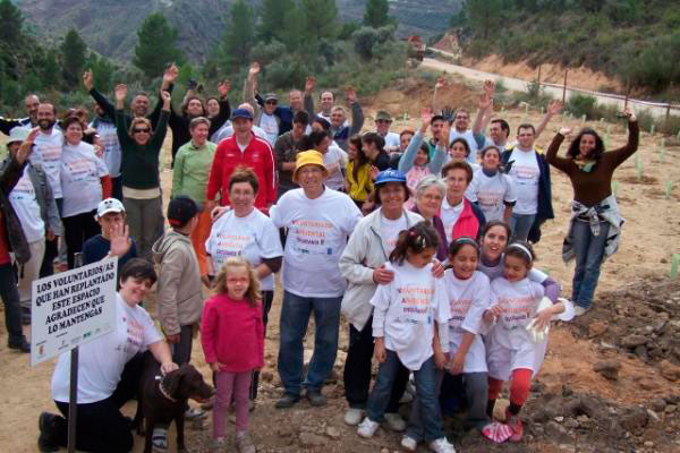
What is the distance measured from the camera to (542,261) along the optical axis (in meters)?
8.27

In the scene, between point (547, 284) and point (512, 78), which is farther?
point (512, 78)

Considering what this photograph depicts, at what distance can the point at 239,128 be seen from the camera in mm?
5770

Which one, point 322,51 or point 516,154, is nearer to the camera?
point 516,154

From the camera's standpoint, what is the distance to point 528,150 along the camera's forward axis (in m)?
6.48

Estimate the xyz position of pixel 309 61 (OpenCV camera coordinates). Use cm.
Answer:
(-178, -979, 3728)

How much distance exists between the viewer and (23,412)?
450 cm

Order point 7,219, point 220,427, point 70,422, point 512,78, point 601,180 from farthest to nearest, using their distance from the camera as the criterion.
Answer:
point 512,78
point 601,180
point 7,219
point 220,427
point 70,422

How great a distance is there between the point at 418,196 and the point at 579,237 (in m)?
2.82

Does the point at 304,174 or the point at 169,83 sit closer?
the point at 304,174

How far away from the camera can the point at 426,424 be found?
3.98m

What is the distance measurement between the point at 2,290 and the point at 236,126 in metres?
2.43

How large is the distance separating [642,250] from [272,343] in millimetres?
5614

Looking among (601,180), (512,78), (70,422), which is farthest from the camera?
(512,78)

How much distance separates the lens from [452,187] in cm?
482

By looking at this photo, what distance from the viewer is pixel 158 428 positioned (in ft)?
13.1

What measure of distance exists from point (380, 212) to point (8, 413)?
119 inches

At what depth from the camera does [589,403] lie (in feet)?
14.9

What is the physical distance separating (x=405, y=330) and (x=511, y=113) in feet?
62.7

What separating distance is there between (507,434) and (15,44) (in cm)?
4416

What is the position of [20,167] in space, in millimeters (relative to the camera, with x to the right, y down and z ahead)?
(-2529, -472, 4980)

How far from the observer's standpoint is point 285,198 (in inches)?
174

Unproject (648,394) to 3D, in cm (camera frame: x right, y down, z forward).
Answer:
(248, 135, 504)
